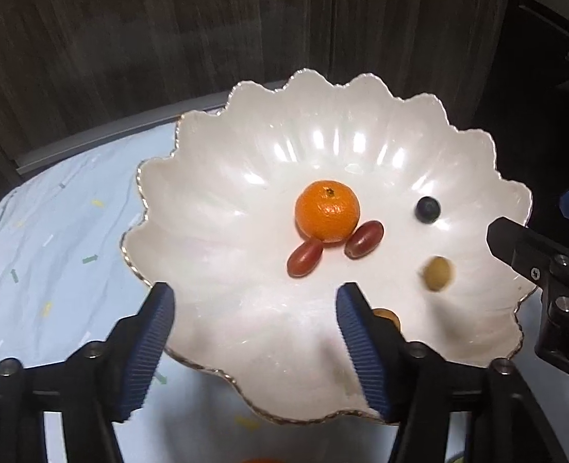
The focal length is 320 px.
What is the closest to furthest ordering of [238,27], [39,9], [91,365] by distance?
[91,365], [39,9], [238,27]

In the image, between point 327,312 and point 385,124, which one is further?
point 385,124

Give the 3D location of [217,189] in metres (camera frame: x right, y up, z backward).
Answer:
(-0.054, 0.034, -0.250)

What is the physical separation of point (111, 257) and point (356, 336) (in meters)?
0.215

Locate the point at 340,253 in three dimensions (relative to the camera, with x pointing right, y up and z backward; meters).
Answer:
(0.042, -0.017, -0.234)

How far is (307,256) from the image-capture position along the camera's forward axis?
215 mm

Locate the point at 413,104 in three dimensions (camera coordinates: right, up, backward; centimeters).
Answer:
(12.0, 11.3, -25.7)

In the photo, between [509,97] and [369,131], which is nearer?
[369,131]

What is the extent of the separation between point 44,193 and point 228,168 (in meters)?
0.216

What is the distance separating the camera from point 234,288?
0.705 ft

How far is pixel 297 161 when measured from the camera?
0.922ft

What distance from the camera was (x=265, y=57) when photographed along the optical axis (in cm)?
43.3

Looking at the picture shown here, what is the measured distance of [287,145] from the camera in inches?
10.93

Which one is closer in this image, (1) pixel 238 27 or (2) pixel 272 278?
(2) pixel 272 278

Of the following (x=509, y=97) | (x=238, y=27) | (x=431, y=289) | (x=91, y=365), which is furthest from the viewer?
(x=509, y=97)

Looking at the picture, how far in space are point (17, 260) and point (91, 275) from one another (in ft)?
0.316

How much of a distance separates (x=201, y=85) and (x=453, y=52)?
0.523m

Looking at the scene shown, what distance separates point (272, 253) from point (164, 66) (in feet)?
1.108

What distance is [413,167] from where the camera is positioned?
26.6cm

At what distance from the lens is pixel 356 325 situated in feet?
0.324

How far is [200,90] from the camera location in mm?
442

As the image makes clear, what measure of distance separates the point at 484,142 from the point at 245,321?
23.3 centimetres

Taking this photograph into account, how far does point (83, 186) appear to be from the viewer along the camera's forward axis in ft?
0.912
